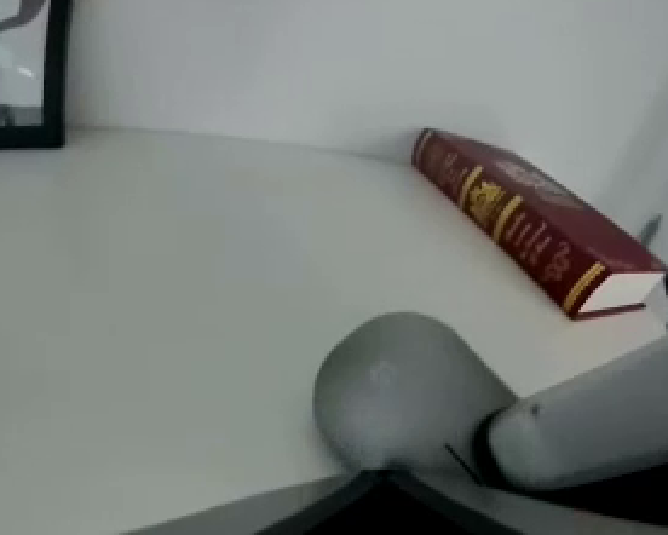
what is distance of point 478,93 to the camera 40.1 centimeters
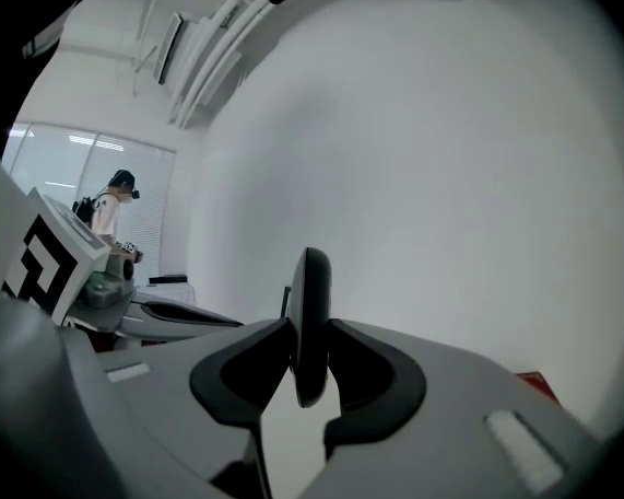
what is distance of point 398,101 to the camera 31.2 centimeters
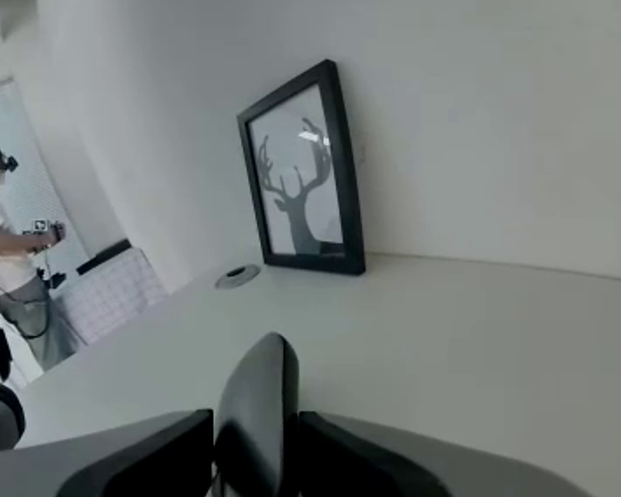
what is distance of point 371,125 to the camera 24.2 centimeters
